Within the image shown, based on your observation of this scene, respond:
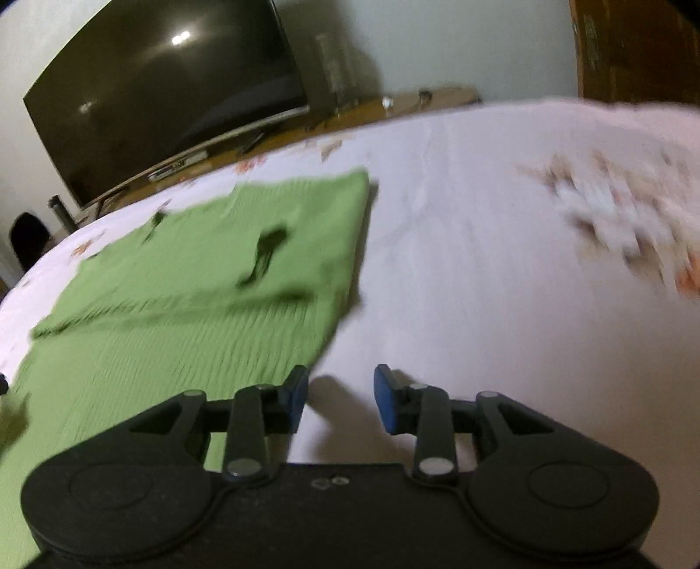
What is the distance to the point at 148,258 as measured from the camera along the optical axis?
0.33 meters

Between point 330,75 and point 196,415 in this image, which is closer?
point 196,415

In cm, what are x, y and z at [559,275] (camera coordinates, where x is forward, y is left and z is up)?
(16.9, -13.5, 1.3)

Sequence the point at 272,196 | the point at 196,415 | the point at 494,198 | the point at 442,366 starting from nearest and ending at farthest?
the point at 196,415 → the point at 442,366 → the point at 494,198 → the point at 272,196

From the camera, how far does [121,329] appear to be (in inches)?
9.49

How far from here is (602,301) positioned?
0.15 metres

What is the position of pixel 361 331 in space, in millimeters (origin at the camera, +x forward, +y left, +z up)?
(182, -11, -19)

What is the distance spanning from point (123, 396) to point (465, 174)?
34.2 cm

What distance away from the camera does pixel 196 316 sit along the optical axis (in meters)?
0.22

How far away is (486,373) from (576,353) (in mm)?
51

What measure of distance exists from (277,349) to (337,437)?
0.202ft

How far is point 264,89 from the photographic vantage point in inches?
30.30

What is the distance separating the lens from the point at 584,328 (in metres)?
0.14

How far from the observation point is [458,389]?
0.14m

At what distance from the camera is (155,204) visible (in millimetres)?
489

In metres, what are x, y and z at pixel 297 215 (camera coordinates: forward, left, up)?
(0.282, 0.039, 0.072)

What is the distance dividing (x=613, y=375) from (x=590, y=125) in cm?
40.3

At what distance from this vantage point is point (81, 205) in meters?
1.06

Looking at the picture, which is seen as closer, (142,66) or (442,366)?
(442,366)

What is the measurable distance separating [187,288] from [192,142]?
878 millimetres

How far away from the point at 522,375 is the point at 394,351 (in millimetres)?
67

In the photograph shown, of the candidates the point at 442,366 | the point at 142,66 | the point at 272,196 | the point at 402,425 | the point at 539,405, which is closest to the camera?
the point at 402,425

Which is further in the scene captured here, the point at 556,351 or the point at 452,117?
the point at 452,117
